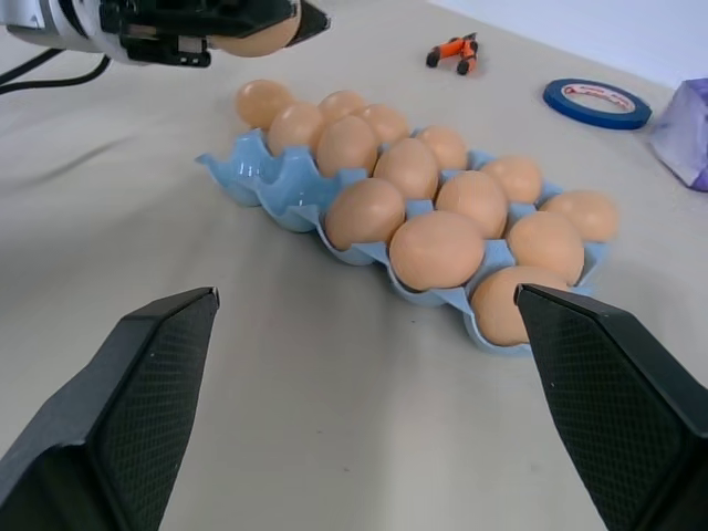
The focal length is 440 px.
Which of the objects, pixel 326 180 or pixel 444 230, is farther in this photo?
pixel 326 180

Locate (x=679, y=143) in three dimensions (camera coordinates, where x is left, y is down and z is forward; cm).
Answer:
(-29.7, -11.0, 38.8)

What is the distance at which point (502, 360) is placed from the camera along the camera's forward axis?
0.732 ft

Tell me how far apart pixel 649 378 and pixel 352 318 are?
0.178 m

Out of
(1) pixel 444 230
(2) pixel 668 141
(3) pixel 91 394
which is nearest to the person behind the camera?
(3) pixel 91 394

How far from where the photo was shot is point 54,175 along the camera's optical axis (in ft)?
0.993

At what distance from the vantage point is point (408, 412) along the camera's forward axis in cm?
19.6

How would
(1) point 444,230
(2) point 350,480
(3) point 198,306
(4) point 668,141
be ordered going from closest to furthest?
(3) point 198,306, (2) point 350,480, (1) point 444,230, (4) point 668,141

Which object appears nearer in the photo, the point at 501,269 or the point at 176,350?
the point at 176,350

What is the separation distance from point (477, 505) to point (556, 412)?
10.5cm

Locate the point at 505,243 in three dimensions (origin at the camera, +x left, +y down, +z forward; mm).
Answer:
(-85, -11, 237)

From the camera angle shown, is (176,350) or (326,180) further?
(326,180)

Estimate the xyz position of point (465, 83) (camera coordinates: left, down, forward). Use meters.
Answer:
(-0.137, -0.213, 0.510)

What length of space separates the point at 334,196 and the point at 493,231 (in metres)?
0.095

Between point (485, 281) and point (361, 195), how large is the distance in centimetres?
8.0

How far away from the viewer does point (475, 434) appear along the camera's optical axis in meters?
0.191

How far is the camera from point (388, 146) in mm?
299

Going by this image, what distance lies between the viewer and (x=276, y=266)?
0.258 meters

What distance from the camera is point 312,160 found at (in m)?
0.288

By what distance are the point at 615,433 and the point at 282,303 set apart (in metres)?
0.186

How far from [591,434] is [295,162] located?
0.797 feet

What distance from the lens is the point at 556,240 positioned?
23.0 centimetres

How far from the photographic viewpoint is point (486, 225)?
0.799 ft
